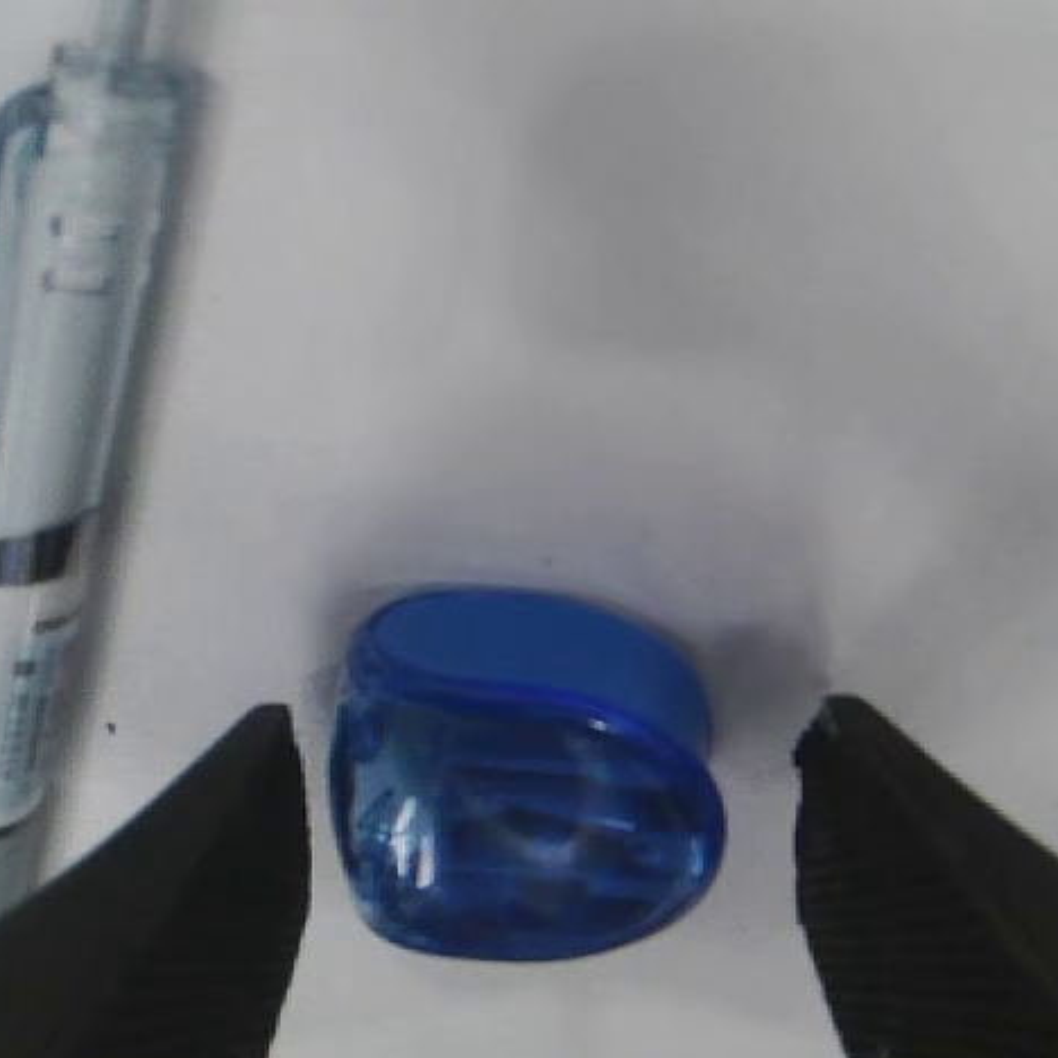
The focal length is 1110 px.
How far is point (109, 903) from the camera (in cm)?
7.9
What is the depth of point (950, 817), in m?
0.091
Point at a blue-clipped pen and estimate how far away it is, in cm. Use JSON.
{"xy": [44, 521], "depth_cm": 10.8}
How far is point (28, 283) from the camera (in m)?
0.097
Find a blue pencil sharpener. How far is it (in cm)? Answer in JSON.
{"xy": [518, 781], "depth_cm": 10.9}
